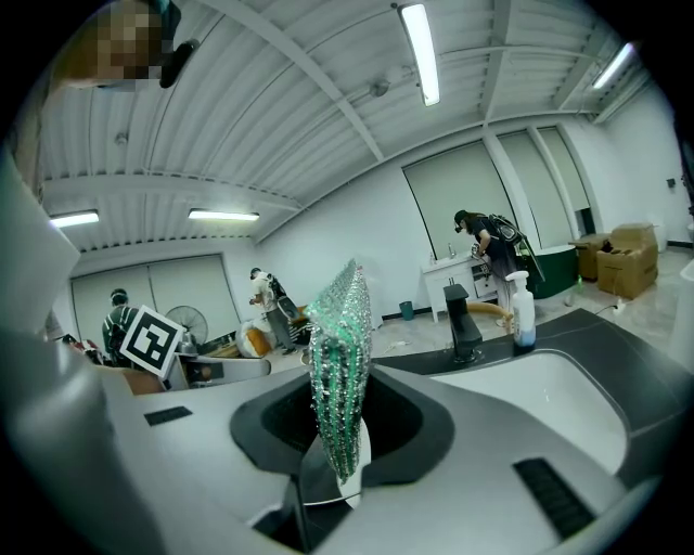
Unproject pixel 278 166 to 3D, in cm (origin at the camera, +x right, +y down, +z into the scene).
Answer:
(-103.6, -176.3, 203.8)

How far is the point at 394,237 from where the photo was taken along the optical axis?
2729 mm

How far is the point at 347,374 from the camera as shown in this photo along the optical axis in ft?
0.249

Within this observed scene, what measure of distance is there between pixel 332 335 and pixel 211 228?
4248mm

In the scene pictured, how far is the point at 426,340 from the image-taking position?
1837mm

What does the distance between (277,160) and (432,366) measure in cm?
279.7

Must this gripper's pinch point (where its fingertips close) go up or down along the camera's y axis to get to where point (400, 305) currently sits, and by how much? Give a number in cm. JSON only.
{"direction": "down", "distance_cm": 31.4}

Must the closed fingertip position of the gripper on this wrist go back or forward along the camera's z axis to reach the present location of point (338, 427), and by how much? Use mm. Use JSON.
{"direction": "back", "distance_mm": 29}

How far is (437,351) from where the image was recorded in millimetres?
409

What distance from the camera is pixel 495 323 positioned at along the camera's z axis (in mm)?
1509

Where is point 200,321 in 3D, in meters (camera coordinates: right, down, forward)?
(-2.542, 0.651, 2.225)

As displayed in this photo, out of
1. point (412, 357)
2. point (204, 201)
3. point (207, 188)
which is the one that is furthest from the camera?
point (204, 201)

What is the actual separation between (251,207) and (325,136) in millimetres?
2023

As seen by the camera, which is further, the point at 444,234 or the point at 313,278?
the point at 313,278

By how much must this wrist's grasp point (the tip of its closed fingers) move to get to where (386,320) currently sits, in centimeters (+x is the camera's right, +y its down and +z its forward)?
(75.2, 64.2, 290.7)

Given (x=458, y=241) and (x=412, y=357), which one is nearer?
(x=412, y=357)

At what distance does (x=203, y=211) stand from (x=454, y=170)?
12.902ft

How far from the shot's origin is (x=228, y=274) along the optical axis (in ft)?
11.643

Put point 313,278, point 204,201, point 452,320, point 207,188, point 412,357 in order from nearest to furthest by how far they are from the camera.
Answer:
1. point 452,320
2. point 412,357
3. point 207,188
4. point 204,201
5. point 313,278

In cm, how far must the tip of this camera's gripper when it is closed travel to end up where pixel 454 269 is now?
236.7

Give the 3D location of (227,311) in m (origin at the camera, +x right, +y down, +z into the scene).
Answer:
(-2.952, 0.686, 3.472)

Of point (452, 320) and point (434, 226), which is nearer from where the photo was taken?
point (452, 320)

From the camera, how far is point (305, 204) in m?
3.201

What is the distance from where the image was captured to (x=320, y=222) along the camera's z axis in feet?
10.943

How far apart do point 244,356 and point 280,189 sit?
10.906ft

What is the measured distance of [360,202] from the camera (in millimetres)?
2876

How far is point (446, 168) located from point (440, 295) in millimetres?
2125
